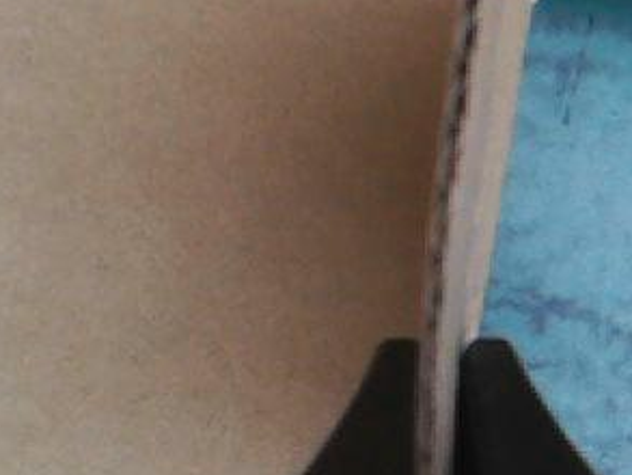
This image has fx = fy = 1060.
Q: Can you tell how far the point at (404, 117) is from the camera in cm? Number only.
A: 18.7
Q: Can you tell how far the point at (387, 156) is from the camera in cm? Number only.
A: 18.7
Q: Can you tell how far the point at (609, 78) is from the camera in cm? Number only.
A: 18.8
Q: Can you tell how far the point at (42, 35) is from the camera in cm? Number only.
A: 18.1
Q: Can you tell how far the point at (544, 288) is from the camera in cm? Number only.
A: 19.2
Q: Can you tell how far the point at (74, 337) is from the camera in cm? Number only.
A: 18.8
